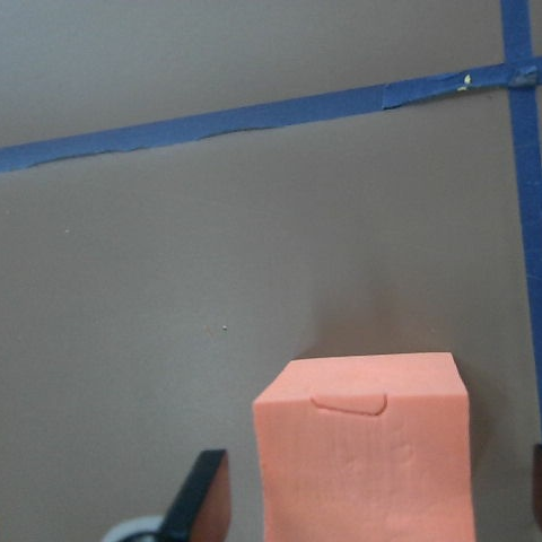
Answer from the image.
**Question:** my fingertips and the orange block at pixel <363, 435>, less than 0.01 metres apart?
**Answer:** Nope.

